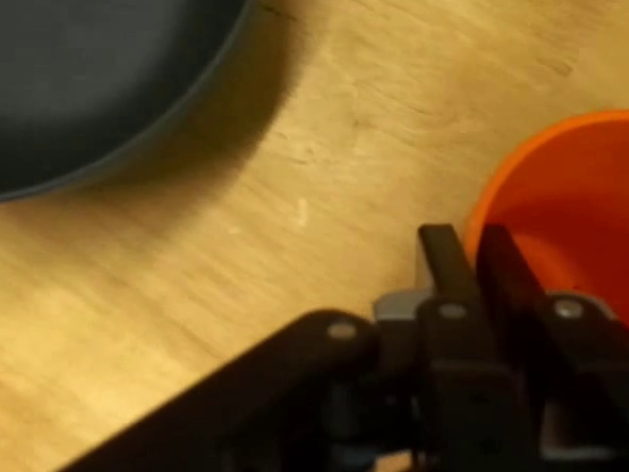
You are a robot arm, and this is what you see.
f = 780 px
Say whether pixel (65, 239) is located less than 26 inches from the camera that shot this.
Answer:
yes
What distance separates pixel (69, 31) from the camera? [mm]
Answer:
Maybe 278 millimeters.
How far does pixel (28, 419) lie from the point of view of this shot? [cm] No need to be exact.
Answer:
Looks like 27 centimeters.
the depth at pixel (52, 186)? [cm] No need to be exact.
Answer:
Estimated at 21 centimeters.
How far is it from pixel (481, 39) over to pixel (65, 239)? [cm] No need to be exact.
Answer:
About 16 centimeters.
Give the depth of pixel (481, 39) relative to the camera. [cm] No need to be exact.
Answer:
28 centimeters or so.
